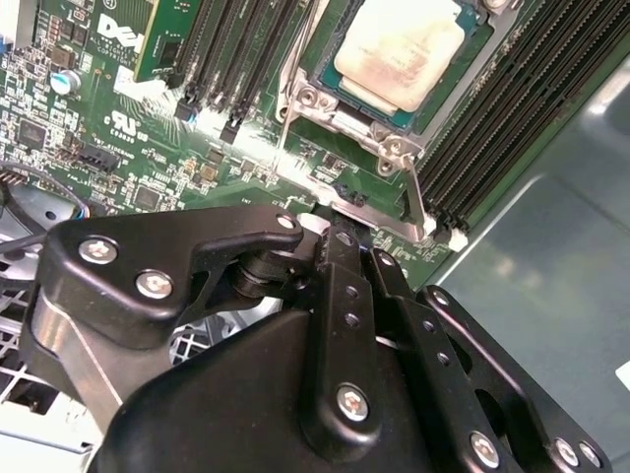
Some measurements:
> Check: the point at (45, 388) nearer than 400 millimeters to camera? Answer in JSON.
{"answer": true}
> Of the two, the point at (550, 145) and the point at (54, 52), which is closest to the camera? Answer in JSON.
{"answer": "point at (54, 52)"}
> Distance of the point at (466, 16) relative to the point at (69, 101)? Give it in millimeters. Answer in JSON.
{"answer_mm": 175}
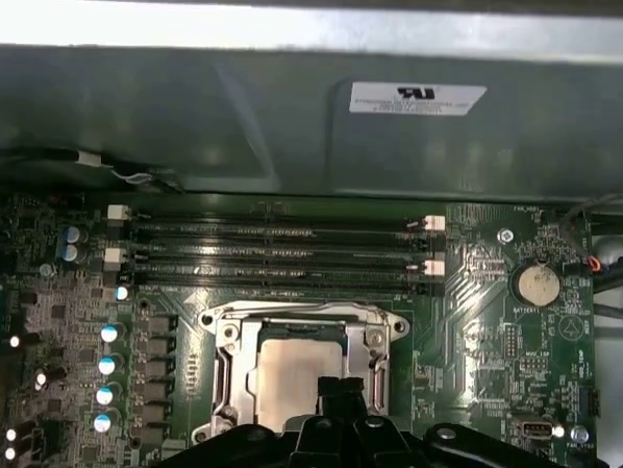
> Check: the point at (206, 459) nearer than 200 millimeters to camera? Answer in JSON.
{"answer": true}
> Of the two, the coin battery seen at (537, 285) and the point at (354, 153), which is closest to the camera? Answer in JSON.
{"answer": "point at (354, 153)"}
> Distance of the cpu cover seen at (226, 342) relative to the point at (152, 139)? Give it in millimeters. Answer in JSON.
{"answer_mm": 101}
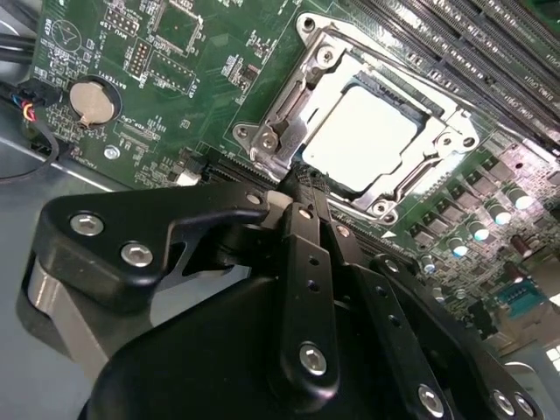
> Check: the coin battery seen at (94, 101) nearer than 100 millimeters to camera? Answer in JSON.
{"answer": false}
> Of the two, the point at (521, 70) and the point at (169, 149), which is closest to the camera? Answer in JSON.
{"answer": "point at (521, 70)"}
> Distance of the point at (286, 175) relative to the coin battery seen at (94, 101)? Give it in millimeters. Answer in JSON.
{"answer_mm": 94}
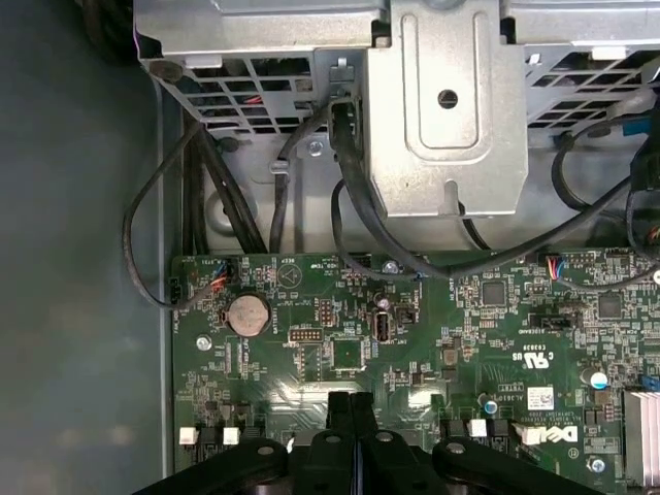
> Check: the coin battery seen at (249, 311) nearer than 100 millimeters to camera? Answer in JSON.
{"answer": false}
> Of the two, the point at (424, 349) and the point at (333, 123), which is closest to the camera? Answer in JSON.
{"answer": "point at (333, 123)"}
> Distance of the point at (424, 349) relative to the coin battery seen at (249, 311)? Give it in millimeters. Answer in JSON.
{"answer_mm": 89}
